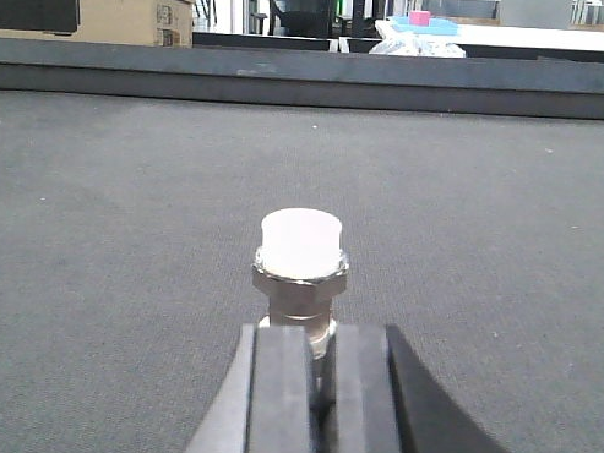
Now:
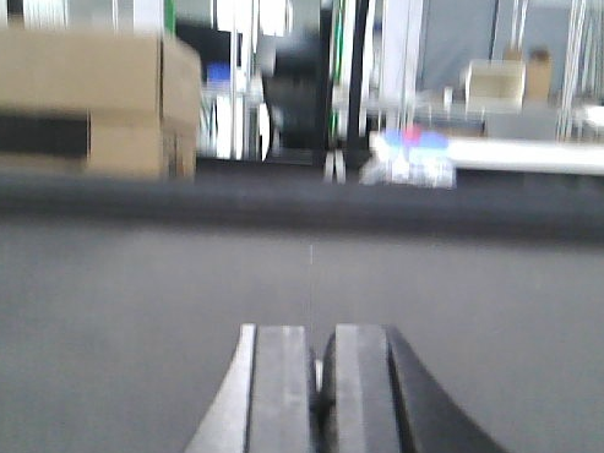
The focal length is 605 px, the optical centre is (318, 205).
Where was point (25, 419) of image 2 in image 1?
[23, 266]
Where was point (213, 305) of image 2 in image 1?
[214, 170]
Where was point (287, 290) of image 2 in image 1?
[290, 158]
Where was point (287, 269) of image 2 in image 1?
[289, 140]
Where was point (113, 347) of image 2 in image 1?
[112, 205]
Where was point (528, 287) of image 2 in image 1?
[539, 156]
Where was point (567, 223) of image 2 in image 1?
[582, 98]
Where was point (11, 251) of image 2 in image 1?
[4, 121]
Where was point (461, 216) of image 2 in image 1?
[471, 90]
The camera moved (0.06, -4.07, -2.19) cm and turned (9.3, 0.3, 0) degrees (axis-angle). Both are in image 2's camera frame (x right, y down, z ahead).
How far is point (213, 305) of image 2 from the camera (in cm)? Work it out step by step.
Match in image 1: (214, 170)
Lens distortion: small
Without the rotation = (214, 170) rotated by (-9.3, -0.3, 0) degrees = (210, 268)
Disparity in y = 268 - 305 = -37 px
Pixels from centre = 268 - 205 = 63 px
Depth = (focal length * move down - pixels from centre * move ahead) / disparity = (605 * (-4.07) - 63 * (-2.19)) / (-37) = (-2462.35 - (-137.97)) / (-37) = -2324.38 / (-37) = 62.8 cm
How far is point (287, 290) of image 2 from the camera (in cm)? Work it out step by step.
Match in image 1: (290, 158)
Lens distortion: small
Without the rotation = (290, 158) rotated by (-9.3, -0.3, 0) degrees = (287, 256)
Disparity in y = 256 - 290 = -34 px
Pixels from centre = 256 - 205 = 51 px
Depth = (focal length * move down - pixels from centre * move ahead) / disparity = (605 * (-4.07) - 51 * (-2.19)) / (-34) = (-2462.35 - (-111.69)) / (-34) = -2350.66 / (-34) = 69.1 cm
